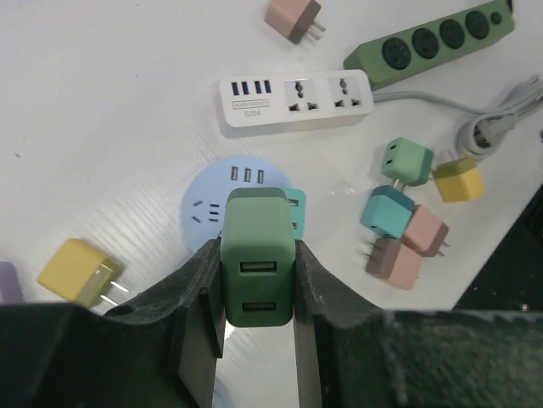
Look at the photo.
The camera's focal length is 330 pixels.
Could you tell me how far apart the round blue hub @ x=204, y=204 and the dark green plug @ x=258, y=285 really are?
17.7 cm
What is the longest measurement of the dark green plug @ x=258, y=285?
5.6 cm
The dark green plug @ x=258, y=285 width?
2.5 cm
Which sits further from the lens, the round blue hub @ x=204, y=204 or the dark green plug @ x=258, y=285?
The round blue hub
